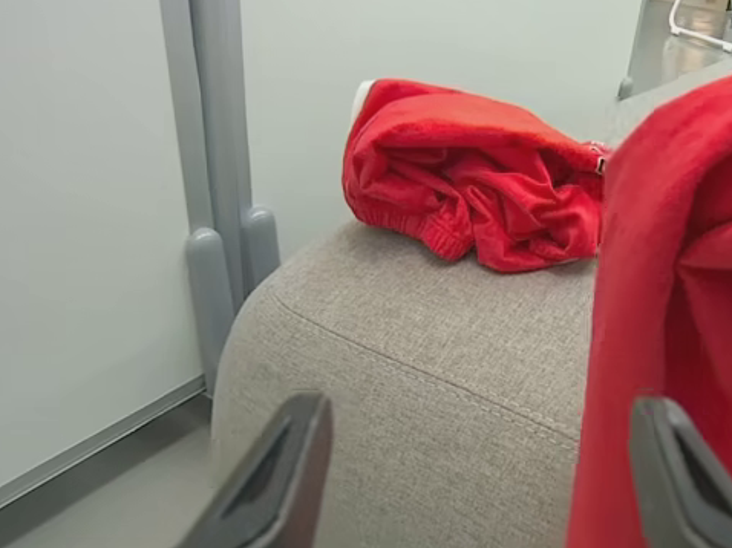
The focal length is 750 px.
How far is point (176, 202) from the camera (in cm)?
68.0
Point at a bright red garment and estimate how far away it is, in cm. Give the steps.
Position in the image: (467, 178)
Edges: (457, 258), (493, 102)
Size in the image = sqrt((493 - 457)^2 + (258 - 102)^2) = 160 px
Physical size: about 8.8 cm
Distance = focal length * physical size / size in the image = 750 * 8.8 / 160 = 41.3 cm
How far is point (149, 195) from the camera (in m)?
0.651
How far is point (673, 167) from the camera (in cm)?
19.5
